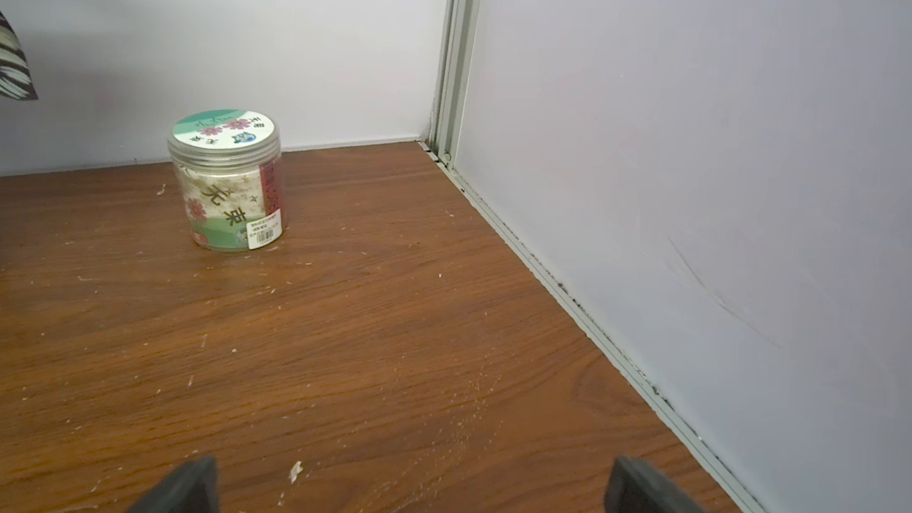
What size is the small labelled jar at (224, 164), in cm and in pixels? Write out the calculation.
Physical size ~ 11.4 cm
Edges: (221, 110), (230, 251)
Apparent size = sqrt((230 - 221)**2 + (251 - 110)**2) = 141 px
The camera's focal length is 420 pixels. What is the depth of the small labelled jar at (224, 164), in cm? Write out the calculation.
Depth = focal length * physical size / apparent size = 420 * 11.4 / 141 = 34.0 cm
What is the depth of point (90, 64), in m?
0.42
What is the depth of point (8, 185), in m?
0.43
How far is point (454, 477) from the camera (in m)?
0.23
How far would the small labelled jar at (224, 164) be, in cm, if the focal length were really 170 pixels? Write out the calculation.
Depth = focal length * physical size / apparent size = 170 * 11.4 / 141 = 13.7 cm
